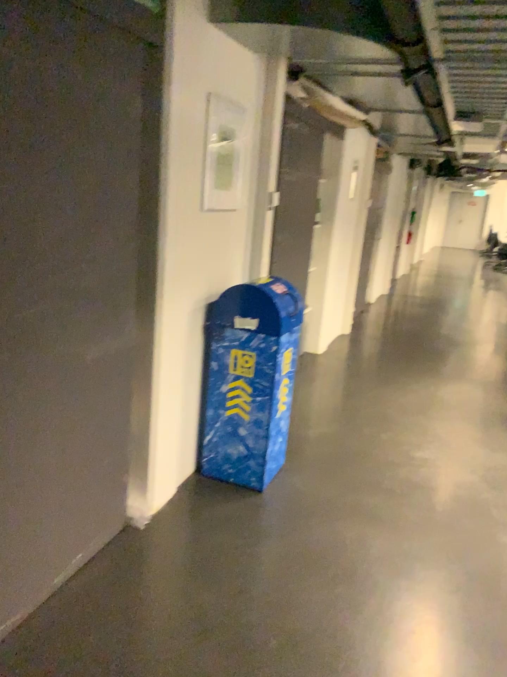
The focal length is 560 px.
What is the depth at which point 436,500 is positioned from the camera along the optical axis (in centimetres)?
305

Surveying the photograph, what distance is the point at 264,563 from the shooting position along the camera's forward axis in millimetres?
2404

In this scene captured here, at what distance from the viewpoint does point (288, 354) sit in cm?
305

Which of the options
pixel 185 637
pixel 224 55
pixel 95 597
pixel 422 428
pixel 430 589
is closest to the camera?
pixel 185 637

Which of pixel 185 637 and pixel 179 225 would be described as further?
pixel 179 225

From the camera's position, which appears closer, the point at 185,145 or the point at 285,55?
the point at 185,145

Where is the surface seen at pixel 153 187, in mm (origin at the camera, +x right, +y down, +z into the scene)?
(-414, -597, 2350)

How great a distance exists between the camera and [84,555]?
230 centimetres

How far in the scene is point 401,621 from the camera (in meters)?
2.14

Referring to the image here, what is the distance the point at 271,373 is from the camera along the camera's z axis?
9.34 feet

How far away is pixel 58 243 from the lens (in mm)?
1844

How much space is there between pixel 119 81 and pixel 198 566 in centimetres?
191

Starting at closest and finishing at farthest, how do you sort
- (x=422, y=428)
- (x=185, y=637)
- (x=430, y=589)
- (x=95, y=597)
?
(x=185, y=637)
(x=95, y=597)
(x=430, y=589)
(x=422, y=428)

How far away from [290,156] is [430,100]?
3.64 ft

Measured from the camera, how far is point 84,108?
1.85 m

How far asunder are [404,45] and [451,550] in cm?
222

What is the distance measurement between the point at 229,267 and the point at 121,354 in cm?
101

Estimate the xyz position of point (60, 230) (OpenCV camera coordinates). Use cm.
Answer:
(-63, -33, 184)

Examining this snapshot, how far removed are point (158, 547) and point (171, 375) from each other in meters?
0.78

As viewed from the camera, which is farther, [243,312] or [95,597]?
[243,312]

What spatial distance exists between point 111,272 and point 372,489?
187 centimetres

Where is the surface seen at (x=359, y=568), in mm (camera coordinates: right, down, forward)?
(459, 1020, 2424)

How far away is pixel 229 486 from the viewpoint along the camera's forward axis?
2.99 m
